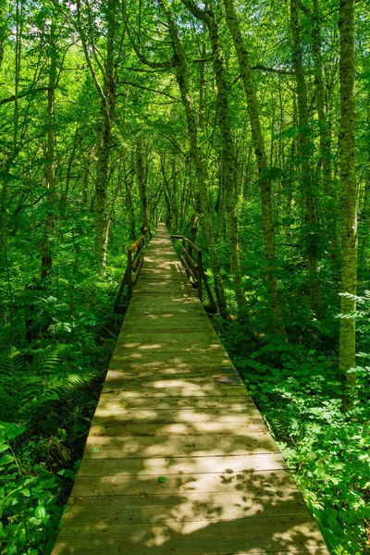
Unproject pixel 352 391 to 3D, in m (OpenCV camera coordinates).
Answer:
(2.11, 1.43, 3.99)

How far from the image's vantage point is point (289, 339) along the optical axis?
6.98m

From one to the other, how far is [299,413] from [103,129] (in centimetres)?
993

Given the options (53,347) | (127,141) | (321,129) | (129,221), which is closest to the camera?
(53,347)

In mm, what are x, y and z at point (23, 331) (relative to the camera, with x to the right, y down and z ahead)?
(-3074, 1031, 6059)

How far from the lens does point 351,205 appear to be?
3.96 meters

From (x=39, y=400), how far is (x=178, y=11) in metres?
10.8

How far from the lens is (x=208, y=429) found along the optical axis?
3.32 metres

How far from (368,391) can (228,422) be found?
266 cm

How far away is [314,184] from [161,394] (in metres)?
4.59

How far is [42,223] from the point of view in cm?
959

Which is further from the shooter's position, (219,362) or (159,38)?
(159,38)

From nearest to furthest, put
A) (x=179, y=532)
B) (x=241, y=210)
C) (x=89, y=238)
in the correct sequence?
1. (x=179, y=532)
2. (x=89, y=238)
3. (x=241, y=210)

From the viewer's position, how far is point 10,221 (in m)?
5.07

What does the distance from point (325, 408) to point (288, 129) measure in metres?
3.46

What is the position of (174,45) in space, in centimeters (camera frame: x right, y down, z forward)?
(-30, -656, 900)

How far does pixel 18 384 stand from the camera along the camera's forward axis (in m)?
4.03

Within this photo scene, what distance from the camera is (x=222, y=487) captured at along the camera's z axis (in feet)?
8.48

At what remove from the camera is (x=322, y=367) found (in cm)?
555

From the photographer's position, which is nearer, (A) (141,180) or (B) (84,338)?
(B) (84,338)

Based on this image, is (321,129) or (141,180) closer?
(321,129)

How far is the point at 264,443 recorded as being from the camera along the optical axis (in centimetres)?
313

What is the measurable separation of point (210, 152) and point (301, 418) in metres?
10.9
